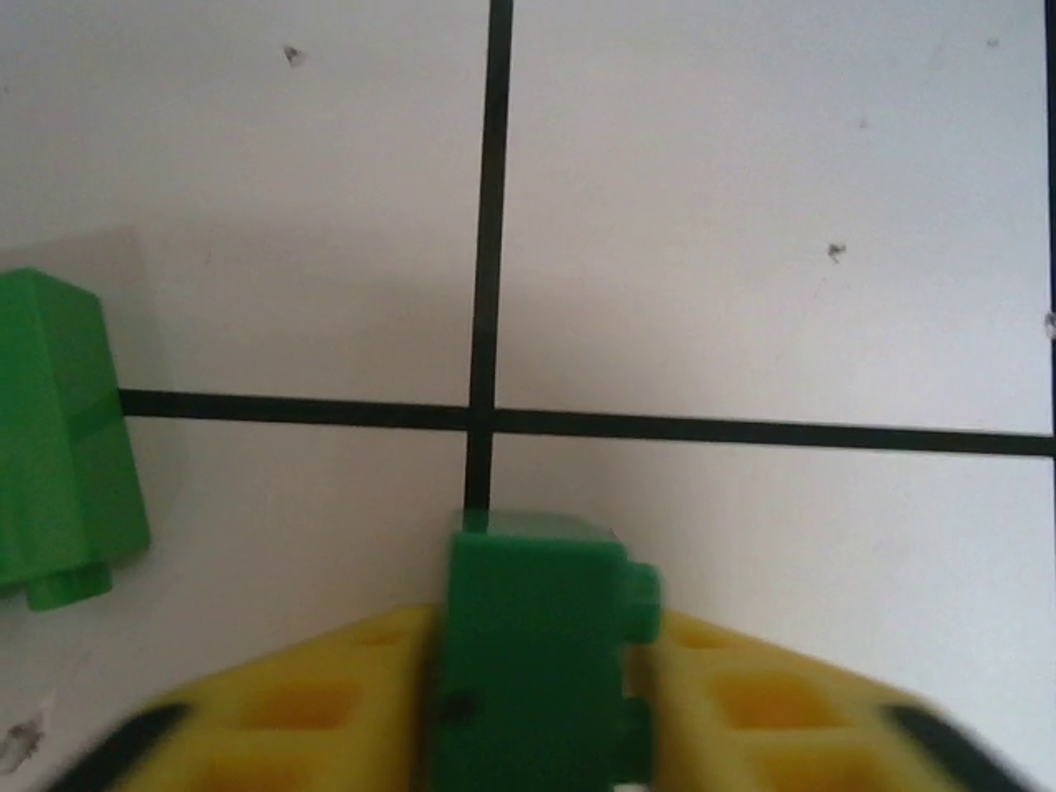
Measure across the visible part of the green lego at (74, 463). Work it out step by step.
True size ≈ 4.3 cm
Endpoints: (74, 287), (74, 601)
Size in the image = 601 - 287 = 314 px
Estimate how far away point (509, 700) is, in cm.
7.8
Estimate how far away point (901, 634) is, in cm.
10.5
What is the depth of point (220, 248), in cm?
9.9
